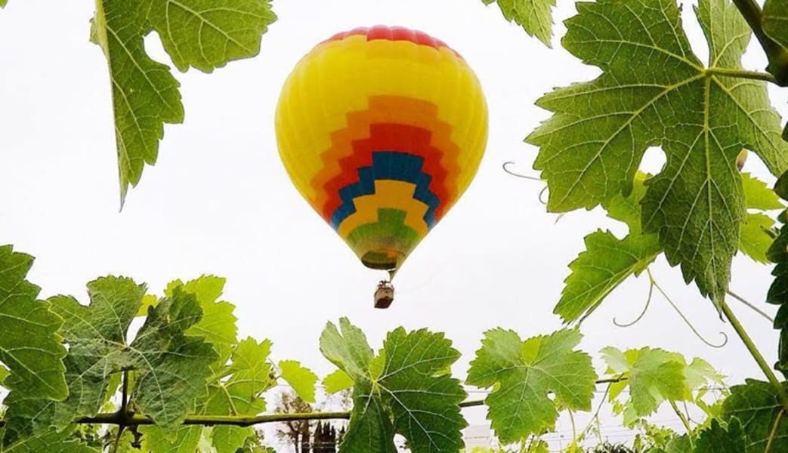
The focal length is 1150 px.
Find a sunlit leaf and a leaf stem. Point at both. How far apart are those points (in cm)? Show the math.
Sunlit leaf: at (532, 380), depth ≈ 99.6 cm
Leaf stem: at (741, 74), depth ≈ 62.7 cm
Difference in the image plane ≈ 22.8 cm
Depth difference = 99.6 - 62.7 = 36.9 cm
Distance = √(difference in the image plane² + depth difference²) = √(22.8² + 36.9²) = 43.4 cm
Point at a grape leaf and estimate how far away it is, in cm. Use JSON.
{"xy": [608, 257], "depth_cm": 88.9}
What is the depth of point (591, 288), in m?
0.883
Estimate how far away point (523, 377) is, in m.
1.000
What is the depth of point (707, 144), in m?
0.711
